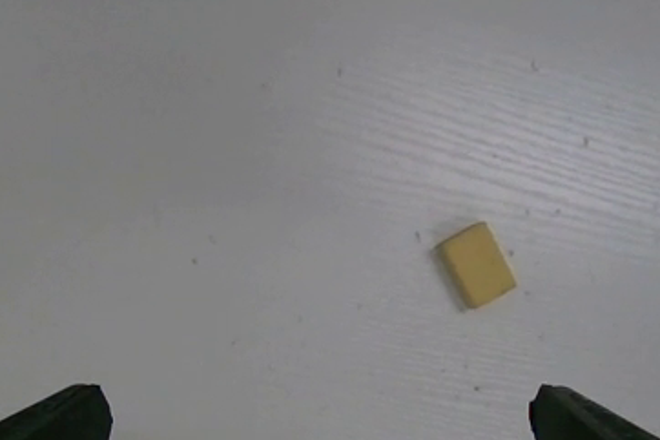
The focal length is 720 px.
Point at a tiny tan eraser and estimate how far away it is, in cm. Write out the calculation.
Location: (474, 261)
Endpoints: (459, 232), (493, 299)
Size in pixels = √((493 - 459)² + (299 - 232)²) = 75 px
True size ≈ 3.2 cm
Distance from the camera = focal length × true size / size in pixels = 720 × 3.2 / 75 = 30.7 cm
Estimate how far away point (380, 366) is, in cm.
31.6
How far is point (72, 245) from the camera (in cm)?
29.9
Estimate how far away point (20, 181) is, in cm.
29.6
